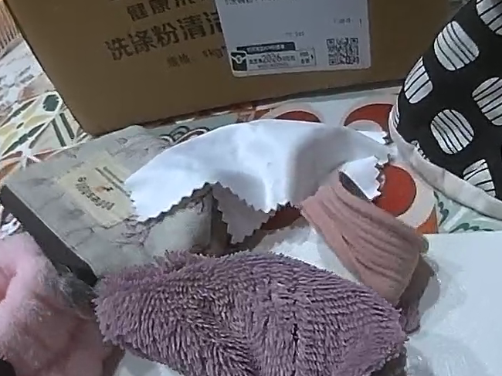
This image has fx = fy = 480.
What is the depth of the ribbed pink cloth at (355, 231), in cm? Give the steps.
Real size: about 4.3 cm
Endpoints: (309, 196), (417, 279)
Apparent size = sqrt((417 - 309)^2 + (279 - 196)^2) = 136 px
Distance from the camera = focal length * real size / apparent size = 480 * 4.3 / 136 = 15.2 cm
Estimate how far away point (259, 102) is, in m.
0.26
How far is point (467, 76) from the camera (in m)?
0.15
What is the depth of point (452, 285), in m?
0.16
